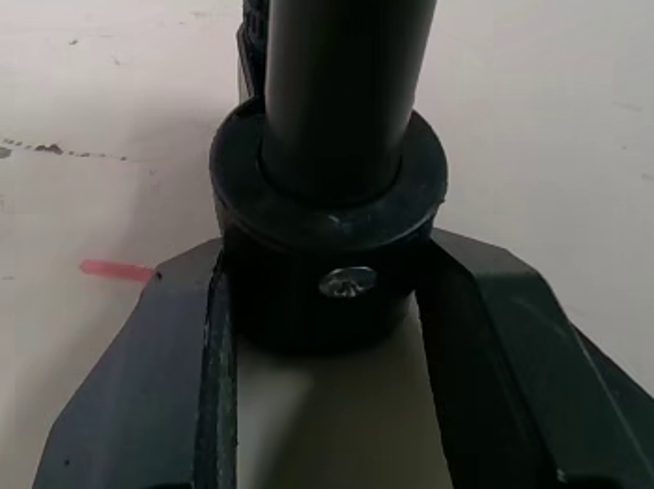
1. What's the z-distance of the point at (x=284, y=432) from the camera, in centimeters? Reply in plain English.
The point at (x=284, y=432) lies at roughly 9.6 centimeters from the camera.
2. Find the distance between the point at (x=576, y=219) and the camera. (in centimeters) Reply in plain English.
From where the picture was taken, the point at (x=576, y=219) is about 12.1 centimeters away.
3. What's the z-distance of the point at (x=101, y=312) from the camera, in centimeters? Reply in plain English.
In camera coordinates, the point at (x=101, y=312) has a depth of 10.2 centimeters.
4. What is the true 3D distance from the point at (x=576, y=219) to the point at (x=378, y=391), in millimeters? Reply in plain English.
Between the point at (x=576, y=219) and the point at (x=378, y=391), the distance is 45 millimeters.
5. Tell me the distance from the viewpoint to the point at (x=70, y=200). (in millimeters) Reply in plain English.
Seen from the camera, the point at (x=70, y=200) lies at a depth of 113 millimeters.
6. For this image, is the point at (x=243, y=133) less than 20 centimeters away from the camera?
yep
